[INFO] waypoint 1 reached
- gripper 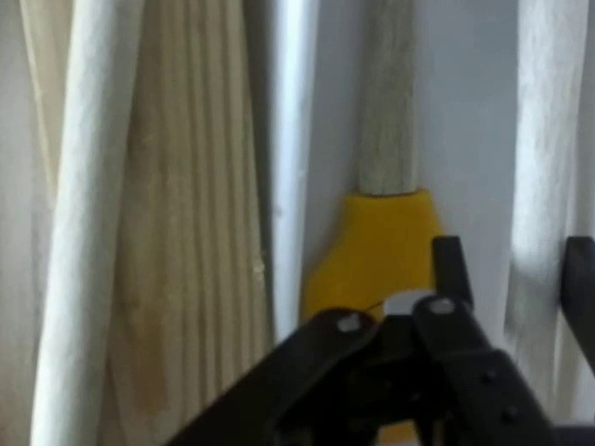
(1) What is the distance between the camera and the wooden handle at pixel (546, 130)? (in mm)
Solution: about 155 mm
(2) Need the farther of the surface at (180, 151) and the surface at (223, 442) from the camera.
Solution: the surface at (180, 151)
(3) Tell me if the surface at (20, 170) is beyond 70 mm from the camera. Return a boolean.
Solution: true
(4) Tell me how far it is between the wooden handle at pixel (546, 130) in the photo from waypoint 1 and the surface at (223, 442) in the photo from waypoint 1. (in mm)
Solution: about 112 mm
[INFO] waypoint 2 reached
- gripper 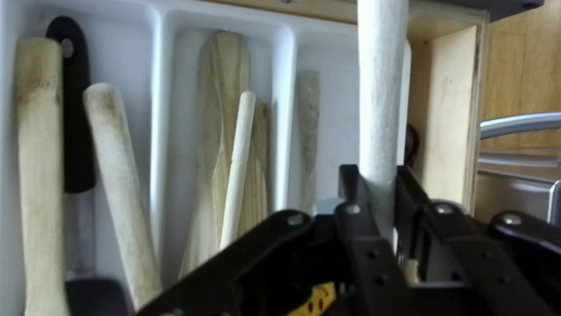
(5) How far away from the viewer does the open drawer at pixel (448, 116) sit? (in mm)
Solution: about 315 mm
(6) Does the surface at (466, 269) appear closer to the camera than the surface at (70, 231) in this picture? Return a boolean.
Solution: true
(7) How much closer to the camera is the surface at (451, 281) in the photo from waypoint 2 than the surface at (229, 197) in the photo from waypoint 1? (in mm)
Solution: 41 mm
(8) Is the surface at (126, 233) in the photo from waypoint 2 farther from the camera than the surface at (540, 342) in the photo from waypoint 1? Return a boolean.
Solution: true
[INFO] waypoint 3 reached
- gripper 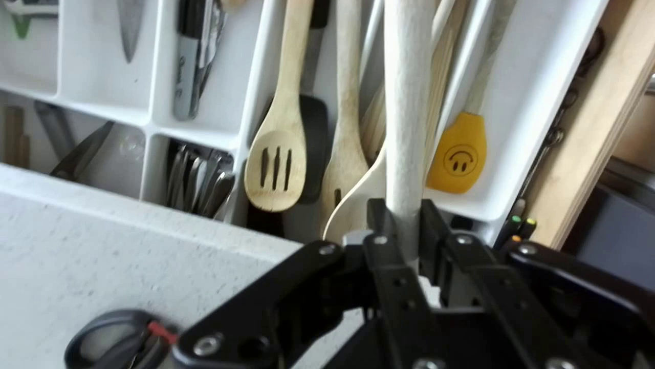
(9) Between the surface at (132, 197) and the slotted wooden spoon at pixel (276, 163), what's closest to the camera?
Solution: the slotted wooden spoon at pixel (276, 163)
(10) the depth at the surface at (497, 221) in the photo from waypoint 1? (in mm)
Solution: about 195 mm
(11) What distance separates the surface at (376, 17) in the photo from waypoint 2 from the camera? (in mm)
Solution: about 130 mm
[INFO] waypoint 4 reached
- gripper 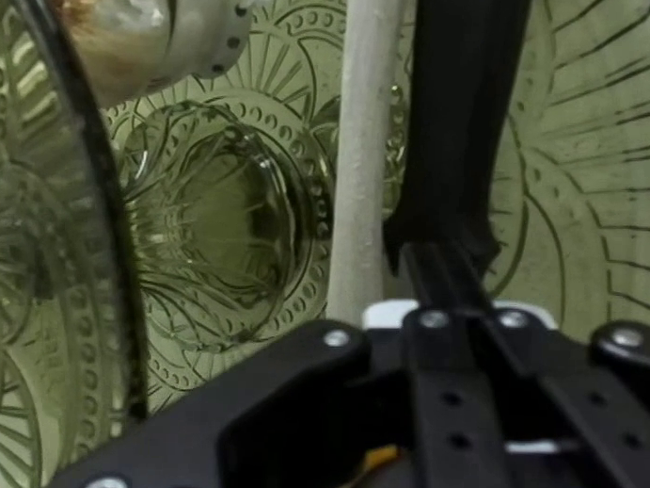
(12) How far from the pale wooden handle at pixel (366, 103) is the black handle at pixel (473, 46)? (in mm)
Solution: about 31 mm
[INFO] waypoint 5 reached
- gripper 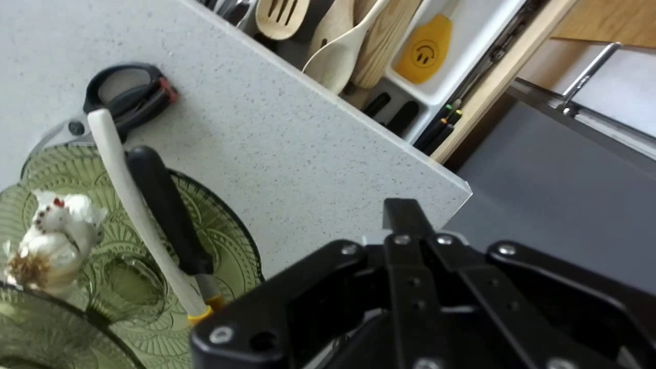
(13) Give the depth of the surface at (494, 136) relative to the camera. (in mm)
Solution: about 486 mm
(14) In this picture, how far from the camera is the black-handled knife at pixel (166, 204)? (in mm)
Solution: about 333 mm
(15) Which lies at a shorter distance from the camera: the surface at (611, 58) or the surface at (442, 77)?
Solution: the surface at (611, 58)
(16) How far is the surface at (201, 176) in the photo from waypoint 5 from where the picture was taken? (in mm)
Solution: about 470 mm
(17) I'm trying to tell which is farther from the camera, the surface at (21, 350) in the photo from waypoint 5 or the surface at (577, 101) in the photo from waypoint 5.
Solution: the surface at (577, 101) in the photo from waypoint 5
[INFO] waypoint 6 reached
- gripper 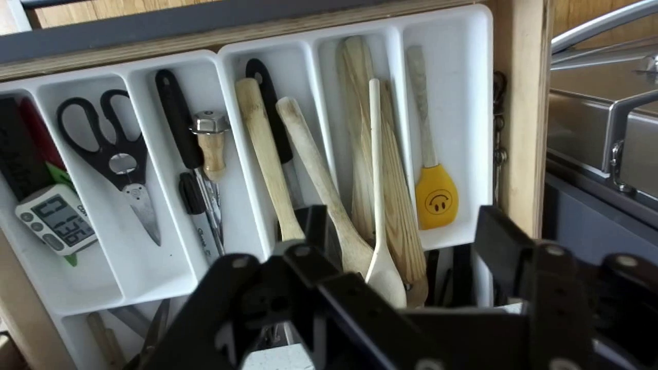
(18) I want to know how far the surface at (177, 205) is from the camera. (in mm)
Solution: about 443 mm
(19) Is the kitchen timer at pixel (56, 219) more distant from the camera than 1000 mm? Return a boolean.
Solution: false
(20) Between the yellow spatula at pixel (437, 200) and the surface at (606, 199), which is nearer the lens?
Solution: the surface at (606, 199)
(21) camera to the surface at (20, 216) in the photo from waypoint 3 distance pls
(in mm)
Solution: about 293 mm
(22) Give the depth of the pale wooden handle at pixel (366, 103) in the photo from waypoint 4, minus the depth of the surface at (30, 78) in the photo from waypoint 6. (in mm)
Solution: -189 mm
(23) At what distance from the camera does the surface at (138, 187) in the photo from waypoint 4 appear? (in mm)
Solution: about 263 mm
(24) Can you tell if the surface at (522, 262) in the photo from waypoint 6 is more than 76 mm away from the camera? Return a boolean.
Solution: true
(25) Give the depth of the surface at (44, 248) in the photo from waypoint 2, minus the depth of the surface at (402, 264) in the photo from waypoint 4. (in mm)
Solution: 97 mm
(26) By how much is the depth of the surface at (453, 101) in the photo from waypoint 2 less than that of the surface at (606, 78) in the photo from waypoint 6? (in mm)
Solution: 141 mm
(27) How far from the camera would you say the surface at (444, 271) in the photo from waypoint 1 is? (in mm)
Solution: about 141 mm
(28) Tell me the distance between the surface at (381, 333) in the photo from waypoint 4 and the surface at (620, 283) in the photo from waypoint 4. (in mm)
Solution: about 85 mm
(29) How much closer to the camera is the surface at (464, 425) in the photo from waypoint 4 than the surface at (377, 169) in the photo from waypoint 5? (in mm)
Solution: 347 mm
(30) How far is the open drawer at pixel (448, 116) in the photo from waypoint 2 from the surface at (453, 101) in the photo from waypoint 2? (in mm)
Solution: about 13 mm
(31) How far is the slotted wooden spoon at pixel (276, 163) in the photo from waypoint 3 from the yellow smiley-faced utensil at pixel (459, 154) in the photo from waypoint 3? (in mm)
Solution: about 195 mm
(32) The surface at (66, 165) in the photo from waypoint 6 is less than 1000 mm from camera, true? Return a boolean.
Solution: true
